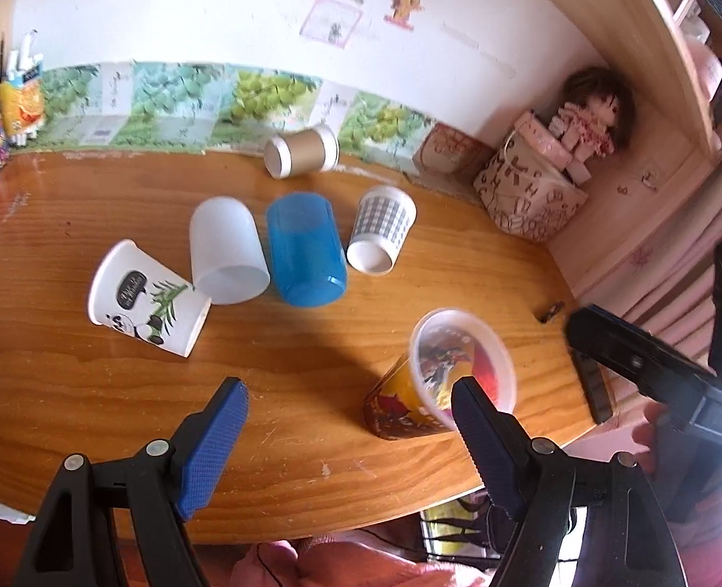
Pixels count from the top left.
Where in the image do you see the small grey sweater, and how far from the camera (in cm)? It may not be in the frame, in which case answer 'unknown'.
unknown

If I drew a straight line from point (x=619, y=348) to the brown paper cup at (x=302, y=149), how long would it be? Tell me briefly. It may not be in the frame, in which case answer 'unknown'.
Looks like 38.5 centimeters.

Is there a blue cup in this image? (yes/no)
yes

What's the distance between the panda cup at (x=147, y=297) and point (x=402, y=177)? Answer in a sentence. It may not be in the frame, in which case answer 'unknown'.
They're about 45.9 centimeters apart.

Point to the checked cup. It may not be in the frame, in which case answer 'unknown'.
(x=381, y=230)

